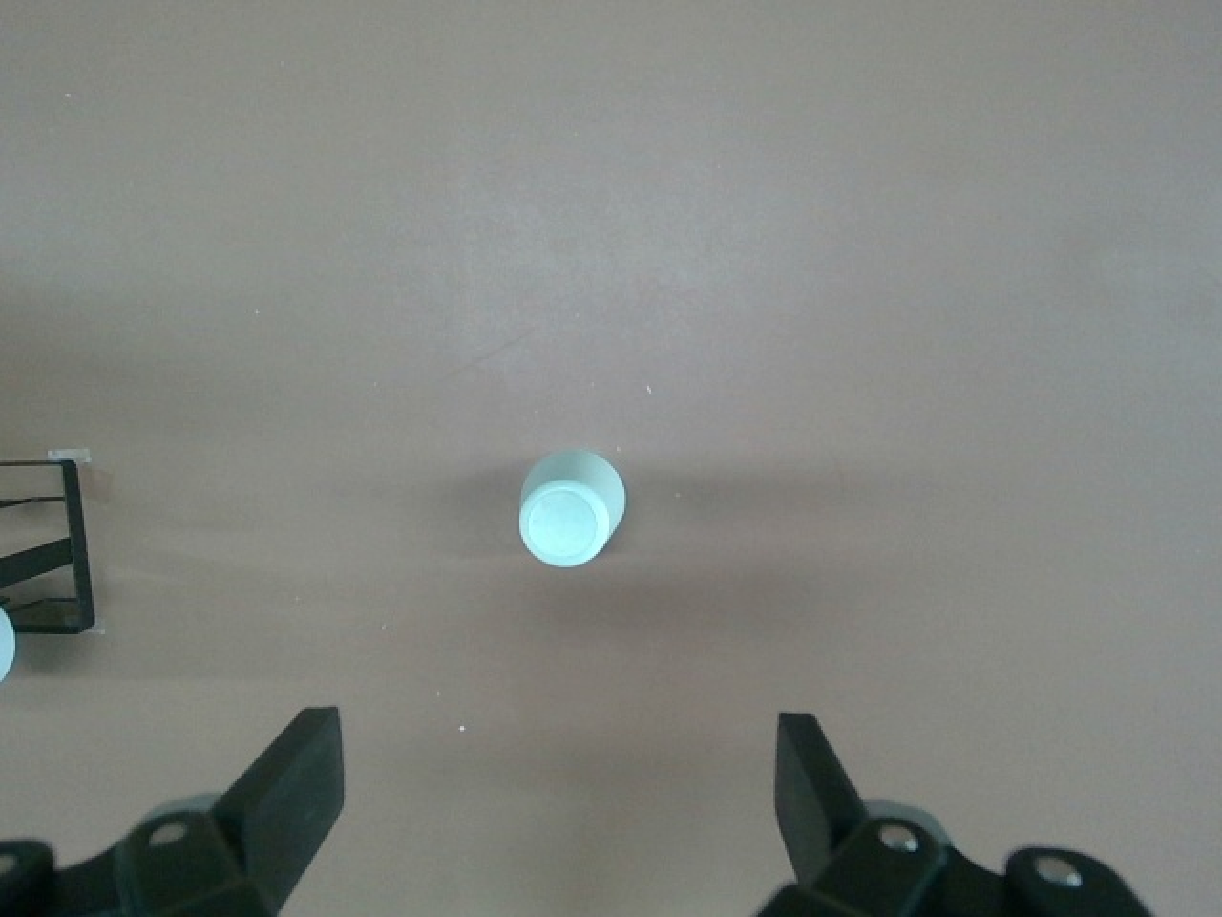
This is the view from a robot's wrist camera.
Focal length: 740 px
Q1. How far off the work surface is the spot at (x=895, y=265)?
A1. Measured up from the work surface, the spot at (x=895, y=265) is at 0 mm.

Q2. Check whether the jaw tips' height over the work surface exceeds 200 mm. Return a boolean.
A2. true

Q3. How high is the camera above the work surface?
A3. The lens's height over the work surface is 535 mm.

